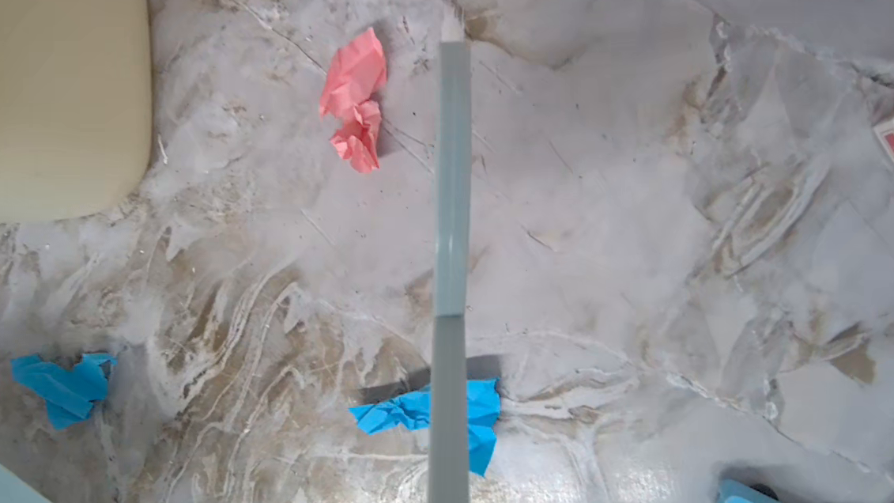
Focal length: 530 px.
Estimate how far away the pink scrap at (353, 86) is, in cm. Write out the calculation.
Physical size ≈ 6.8 cm
Endpoints: (346, 160), (358, 35)
Size in the image = sqrt((358 - 346)^2 + (160 - 35)^2) = 126 px
Depth = focal length * physical size / size in the image = 530 * 6.8 / 126 = 28.6 cm
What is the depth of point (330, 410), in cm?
33.2
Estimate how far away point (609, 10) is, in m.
0.29
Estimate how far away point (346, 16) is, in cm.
32.3
